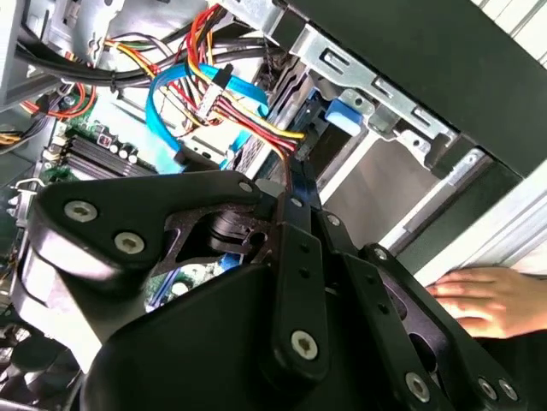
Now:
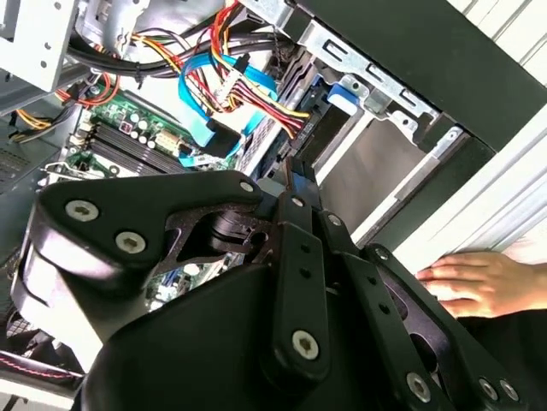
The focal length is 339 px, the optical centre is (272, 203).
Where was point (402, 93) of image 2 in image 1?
[414, 111]
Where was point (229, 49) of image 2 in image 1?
[214, 56]
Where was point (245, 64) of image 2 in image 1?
[228, 76]
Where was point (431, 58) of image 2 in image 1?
[450, 71]
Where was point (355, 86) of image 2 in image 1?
[358, 101]
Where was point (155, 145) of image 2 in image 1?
[137, 159]
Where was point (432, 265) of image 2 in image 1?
[435, 282]
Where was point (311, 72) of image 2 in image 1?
[306, 83]
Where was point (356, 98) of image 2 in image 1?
[360, 116]
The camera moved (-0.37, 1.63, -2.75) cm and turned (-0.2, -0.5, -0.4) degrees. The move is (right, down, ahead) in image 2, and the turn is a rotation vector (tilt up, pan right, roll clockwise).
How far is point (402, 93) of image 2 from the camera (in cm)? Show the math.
Match in image 1: (414, 111)
Lens distortion: small
Without the rotation = (414, 111) rotated by (0.2, 0.5, 0.4) degrees = (418, 110)
Disparity in y = 110 - 93 = 17 px
Pixels from centre = 110 - 203 = -93 px
Depth = (focal length * move down - pixels from centre * move ahead) / disparity = (339 * 1.63 - (-93) * (-2.75)) / 17 = (552.57 - 255.75) / 17 = 296.82 / 17 = 17.5 cm
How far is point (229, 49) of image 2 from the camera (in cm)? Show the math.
Match in image 1: (214, 56)
Lens distortion: small
Without the rotation = (214, 56) rotated by (0.2, 0.5, 0.4) degrees = (218, 54)
Disparity in x = 218 - 229 = -11 px
Pixels from centre = 218 - 272 = -54 px
Depth = (focal length * move right - pixels from centre * move ahead) / disparity = (339 * (-0.37) - (-54) * (-2.75)) / (-11) = (-125.43 - 148.5) / (-11) = -273.93 / (-11) = 24.9 cm
